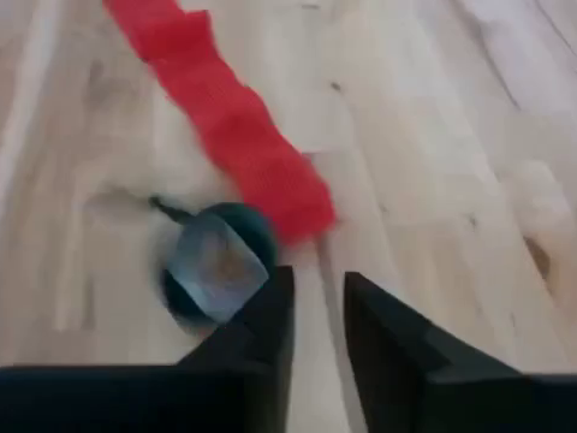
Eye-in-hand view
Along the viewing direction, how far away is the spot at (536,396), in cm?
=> Around 3.7 centimeters.
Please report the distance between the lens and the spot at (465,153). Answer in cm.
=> I'd say 26.5 centimeters.
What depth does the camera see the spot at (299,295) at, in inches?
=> Somewhere near 8.0 inches.
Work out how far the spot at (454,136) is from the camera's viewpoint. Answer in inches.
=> I'd estimate 10.7 inches.
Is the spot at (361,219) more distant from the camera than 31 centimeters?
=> no
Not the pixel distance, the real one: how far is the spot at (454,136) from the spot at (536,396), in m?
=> ~0.262 meters
